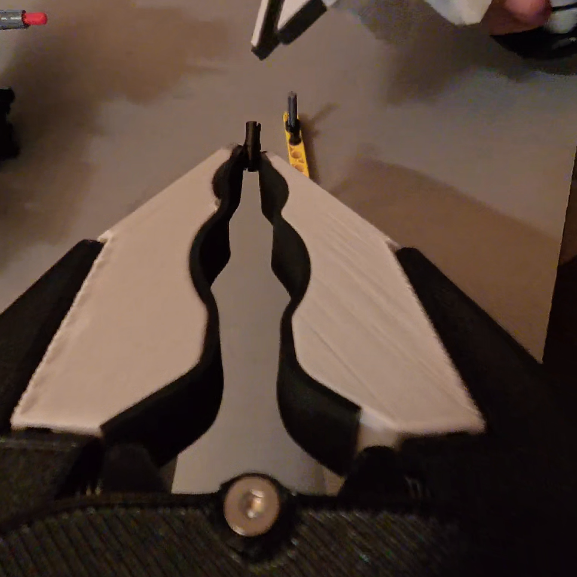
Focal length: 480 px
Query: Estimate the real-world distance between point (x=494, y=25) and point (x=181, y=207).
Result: 7.0 in.
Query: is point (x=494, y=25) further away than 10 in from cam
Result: No.
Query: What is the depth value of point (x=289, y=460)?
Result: 7.3 in.
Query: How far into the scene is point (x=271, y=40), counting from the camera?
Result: 5.5 in.
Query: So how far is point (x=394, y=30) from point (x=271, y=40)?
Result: 6.2 in.
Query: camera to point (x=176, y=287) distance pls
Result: 3.4 in.
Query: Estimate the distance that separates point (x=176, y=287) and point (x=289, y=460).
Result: 4.6 in.
